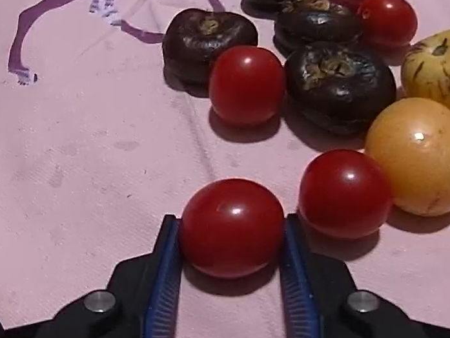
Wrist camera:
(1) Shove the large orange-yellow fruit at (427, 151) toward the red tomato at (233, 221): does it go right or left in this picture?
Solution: Left
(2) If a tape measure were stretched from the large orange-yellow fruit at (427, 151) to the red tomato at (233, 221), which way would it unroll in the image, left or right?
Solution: Left
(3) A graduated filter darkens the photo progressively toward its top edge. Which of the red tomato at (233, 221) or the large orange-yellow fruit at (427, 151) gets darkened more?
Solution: The large orange-yellow fruit
